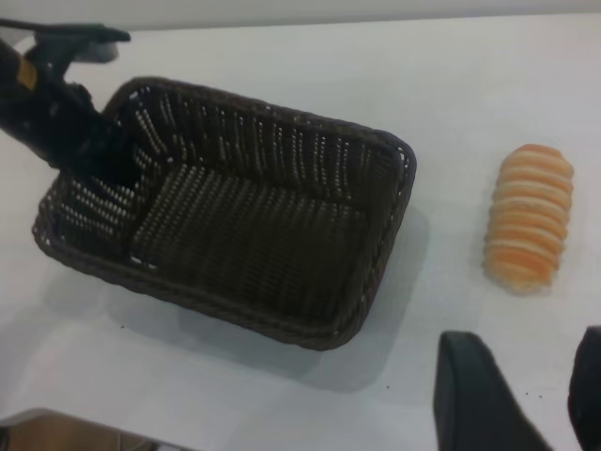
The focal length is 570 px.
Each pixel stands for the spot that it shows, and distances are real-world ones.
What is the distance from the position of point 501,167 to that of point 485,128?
0.09 meters

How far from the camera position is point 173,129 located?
0.59m

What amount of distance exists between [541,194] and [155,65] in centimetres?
57.0

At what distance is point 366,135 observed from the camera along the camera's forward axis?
0.48 metres

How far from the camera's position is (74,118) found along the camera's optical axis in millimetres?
475

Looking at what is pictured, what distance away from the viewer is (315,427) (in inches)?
18.38

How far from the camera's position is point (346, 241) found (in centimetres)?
55.4

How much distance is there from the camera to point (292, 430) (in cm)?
47.0

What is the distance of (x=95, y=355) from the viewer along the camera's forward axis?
1.850 ft

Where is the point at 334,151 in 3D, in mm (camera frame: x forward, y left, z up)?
(510, -35, 70)

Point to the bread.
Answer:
[528,216]

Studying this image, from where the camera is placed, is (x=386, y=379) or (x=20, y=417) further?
(x=20, y=417)

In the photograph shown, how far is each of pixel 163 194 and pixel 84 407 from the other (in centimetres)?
23.6

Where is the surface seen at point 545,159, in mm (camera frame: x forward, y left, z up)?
(511, -221, 63)

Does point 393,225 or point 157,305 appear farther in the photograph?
point 157,305

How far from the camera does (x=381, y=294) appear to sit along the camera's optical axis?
0.52 metres

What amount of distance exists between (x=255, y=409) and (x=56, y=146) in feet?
0.91

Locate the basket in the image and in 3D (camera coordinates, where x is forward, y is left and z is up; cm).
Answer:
(264, 151), at (55.7, 3.1, 7.7)

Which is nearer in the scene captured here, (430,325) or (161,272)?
(430,325)
